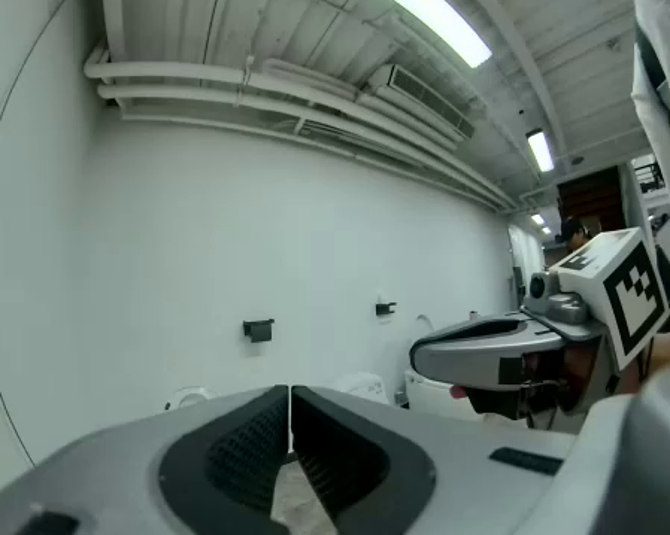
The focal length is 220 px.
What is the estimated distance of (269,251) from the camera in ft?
4.928

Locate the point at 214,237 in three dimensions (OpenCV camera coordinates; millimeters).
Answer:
(-764, -201, 1302)

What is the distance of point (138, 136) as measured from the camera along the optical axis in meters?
1.076

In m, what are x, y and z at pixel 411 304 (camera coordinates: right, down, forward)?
(0.760, 0.362, 2.242)

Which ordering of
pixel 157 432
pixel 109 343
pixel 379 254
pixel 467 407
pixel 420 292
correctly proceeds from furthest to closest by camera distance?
pixel 420 292 → pixel 379 254 → pixel 467 407 → pixel 109 343 → pixel 157 432

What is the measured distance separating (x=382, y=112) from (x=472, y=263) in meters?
2.471

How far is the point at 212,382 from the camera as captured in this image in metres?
1.147

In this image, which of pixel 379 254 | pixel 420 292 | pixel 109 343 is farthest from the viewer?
pixel 420 292

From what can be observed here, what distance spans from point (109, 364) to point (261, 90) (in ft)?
6.824

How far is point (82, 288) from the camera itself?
0.790 m

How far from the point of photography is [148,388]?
0.921 m

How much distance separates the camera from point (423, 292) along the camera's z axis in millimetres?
2383

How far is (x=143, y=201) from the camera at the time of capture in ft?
3.510

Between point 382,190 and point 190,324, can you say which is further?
point 382,190

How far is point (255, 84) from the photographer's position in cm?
113.6

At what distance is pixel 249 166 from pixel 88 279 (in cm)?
133.5

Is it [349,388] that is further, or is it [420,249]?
[420,249]

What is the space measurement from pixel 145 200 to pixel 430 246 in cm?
272.9

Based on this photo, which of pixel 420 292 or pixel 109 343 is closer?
pixel 109 343

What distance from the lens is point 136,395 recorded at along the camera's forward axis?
0.869 metres

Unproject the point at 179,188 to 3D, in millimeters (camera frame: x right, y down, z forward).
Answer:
(-988, -540, 1214)

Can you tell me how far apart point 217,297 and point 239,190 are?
771 mm

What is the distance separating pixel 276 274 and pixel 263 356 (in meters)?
0.564
